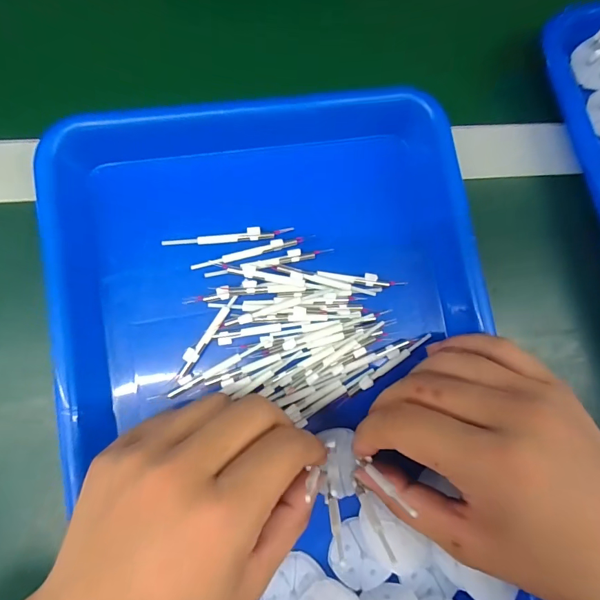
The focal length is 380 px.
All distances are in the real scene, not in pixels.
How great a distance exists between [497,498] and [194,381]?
164mm

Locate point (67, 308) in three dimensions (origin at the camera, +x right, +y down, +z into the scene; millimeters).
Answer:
(-126, 5, 208)

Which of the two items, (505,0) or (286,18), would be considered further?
(286,18)

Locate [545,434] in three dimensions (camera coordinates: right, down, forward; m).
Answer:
(0.104, 0.057, 0.162)

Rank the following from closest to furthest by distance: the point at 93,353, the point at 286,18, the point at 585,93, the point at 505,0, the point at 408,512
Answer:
the point at 408,512 < the point at 93,353 < the point at 585,93 < the point at 505,0 < the point at 286,18

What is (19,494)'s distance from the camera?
0.255 metres

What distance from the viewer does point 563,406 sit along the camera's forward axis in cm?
17.8

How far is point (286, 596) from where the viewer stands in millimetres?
215

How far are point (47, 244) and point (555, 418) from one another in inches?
10.51

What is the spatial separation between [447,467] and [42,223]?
238 mm

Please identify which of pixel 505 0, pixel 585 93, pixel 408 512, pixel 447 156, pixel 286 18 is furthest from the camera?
pixel 286 18

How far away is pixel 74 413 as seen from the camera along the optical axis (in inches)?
7.98

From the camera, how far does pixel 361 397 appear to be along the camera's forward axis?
237 millimetres

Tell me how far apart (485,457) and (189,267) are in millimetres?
187

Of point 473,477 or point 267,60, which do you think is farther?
point 267,60

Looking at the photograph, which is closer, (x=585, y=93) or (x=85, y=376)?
(x=85, y=376)

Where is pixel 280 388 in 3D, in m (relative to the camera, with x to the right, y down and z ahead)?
(-0.012, 0.054, 0.232)

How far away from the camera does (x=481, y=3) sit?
2.103 feet

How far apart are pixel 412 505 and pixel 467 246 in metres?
0.151

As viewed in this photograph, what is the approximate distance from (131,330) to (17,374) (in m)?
0.096

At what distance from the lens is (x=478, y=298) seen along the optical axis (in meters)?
0.233

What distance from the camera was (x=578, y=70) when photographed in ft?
0.918

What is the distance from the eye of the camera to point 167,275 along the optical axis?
0.240 metres
